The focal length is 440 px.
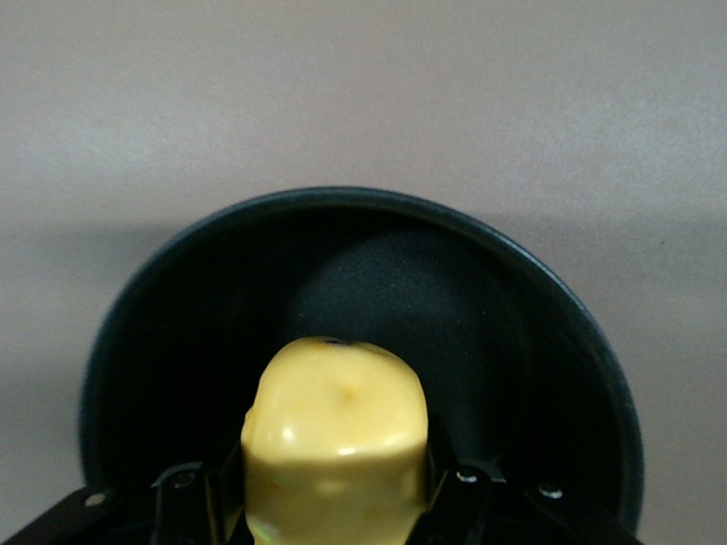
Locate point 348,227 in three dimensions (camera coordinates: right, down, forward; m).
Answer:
(-0.008, -0.021, 0.199)

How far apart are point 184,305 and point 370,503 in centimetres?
9.9

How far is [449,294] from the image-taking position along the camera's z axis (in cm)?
19.8

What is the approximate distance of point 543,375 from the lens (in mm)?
190

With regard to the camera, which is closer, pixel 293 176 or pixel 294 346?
pixel 294 346

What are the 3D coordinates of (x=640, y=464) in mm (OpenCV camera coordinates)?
(74, 52, 118)

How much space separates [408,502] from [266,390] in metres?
0.057

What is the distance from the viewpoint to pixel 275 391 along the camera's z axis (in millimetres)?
141

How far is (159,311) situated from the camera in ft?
0.502

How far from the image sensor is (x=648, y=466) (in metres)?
0.205

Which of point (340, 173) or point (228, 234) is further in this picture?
point (340, 173)

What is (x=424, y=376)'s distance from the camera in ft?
0.682

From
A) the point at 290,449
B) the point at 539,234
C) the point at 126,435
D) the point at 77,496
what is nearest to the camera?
the point at 77,496

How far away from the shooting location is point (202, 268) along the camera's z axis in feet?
0.515

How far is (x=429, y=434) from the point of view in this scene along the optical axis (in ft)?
0.459

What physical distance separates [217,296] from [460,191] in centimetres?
11.8

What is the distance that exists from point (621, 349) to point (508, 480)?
0.262 ft

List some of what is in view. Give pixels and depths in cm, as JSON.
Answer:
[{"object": "lumpy yellow potato", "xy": [334, 437], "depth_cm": 13.2}]
